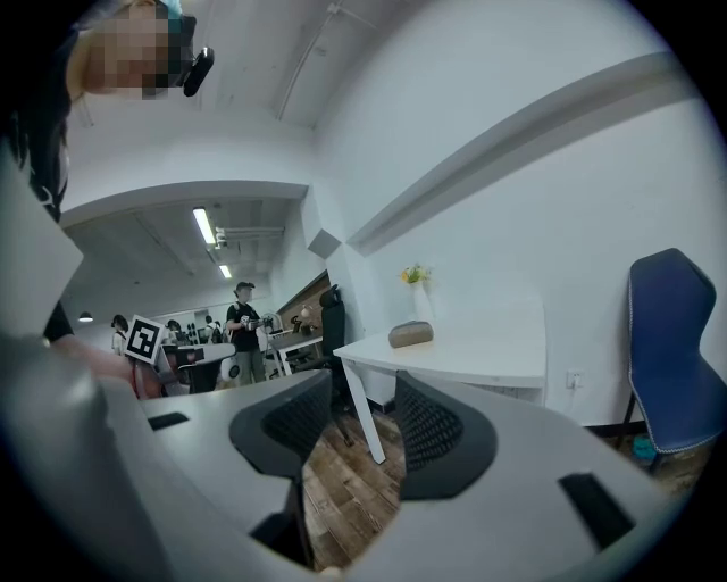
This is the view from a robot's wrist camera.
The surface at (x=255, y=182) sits 1.22 metres from the camera.
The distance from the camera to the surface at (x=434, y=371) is 0.37 metres.
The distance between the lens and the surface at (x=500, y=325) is 0.50 metres.
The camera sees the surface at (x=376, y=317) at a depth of 1.41 metres.
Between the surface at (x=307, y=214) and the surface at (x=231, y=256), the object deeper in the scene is the surface at (x=231, y=256).
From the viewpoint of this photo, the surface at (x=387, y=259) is 1.29 metres away.
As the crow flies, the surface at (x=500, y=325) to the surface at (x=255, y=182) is 1.91 metres.
